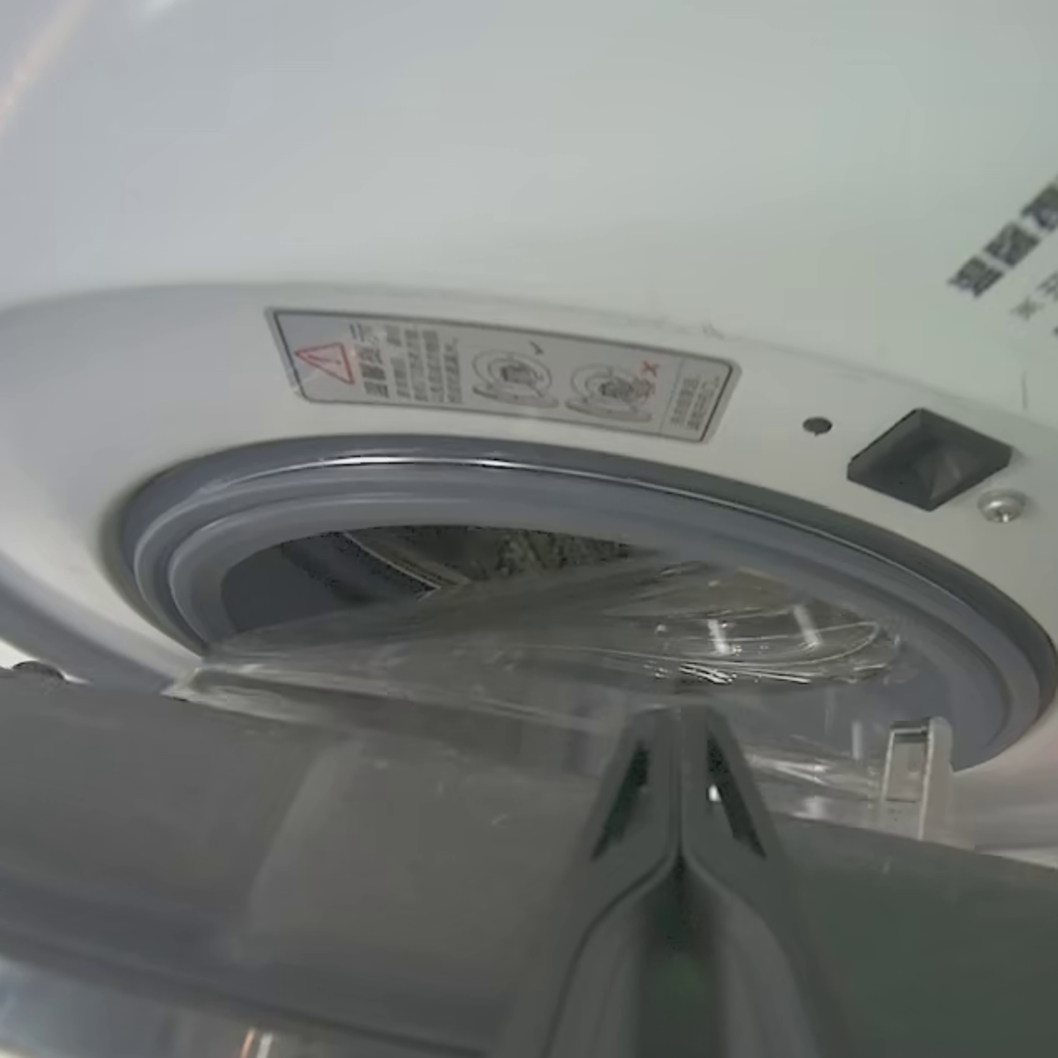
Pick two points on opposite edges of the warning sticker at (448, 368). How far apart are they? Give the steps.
True size ~ 7.9 cm
Opposite edges: (282, 351), (723, 398)
Size in the image = sqrt((723 - 282)**2 + (398 - 351)**2) = 443 px
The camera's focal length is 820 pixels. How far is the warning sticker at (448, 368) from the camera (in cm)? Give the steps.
Distance = focal length * true size / size in the image = 820 * 7.9 / 443 = 14.6 cm
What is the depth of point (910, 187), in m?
0.079
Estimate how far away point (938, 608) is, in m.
0.201
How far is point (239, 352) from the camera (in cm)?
14.8
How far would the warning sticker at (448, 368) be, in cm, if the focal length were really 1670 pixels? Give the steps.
Distance = focal length * true size / size in the image = 1670 * 7.9 / 443 = 29.8 cm
